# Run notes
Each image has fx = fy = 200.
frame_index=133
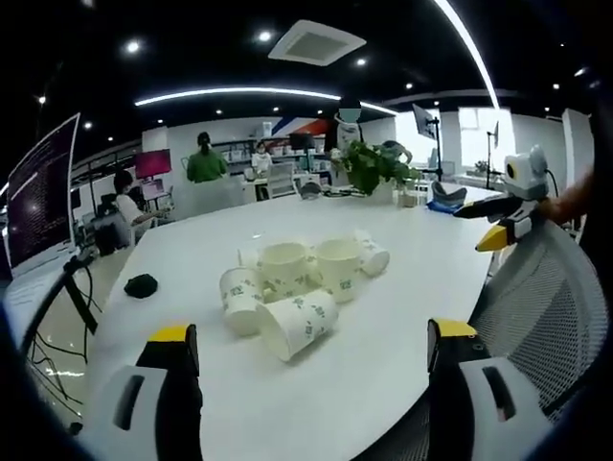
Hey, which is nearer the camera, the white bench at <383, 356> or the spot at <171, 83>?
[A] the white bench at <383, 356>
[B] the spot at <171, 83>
A
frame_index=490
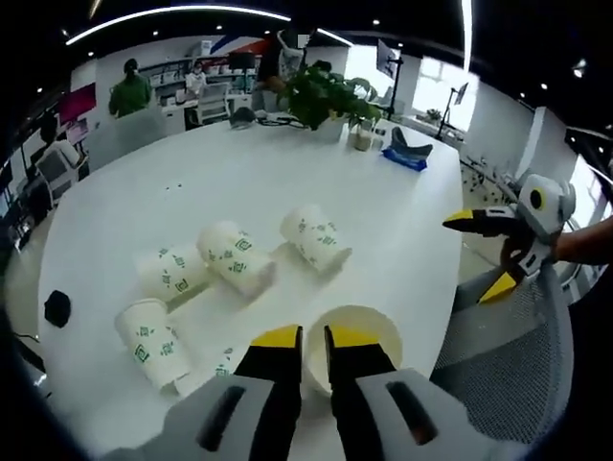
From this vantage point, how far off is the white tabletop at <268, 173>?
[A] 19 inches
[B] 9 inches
A
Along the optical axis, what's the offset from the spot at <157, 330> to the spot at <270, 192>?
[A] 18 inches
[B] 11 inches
B
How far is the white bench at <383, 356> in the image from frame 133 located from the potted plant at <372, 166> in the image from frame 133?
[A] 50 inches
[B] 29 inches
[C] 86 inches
B
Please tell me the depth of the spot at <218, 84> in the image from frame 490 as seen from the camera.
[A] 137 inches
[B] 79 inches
B
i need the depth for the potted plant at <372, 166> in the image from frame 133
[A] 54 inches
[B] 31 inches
B
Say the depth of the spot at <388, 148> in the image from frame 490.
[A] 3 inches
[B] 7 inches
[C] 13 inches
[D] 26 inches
D
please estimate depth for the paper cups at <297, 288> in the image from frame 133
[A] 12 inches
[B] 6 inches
A
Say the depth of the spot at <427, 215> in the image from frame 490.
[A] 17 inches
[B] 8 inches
A
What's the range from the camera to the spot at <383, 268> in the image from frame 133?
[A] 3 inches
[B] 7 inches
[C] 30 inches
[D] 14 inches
D
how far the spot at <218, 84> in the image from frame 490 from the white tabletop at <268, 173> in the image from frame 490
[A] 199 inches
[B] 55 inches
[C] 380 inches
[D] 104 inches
D
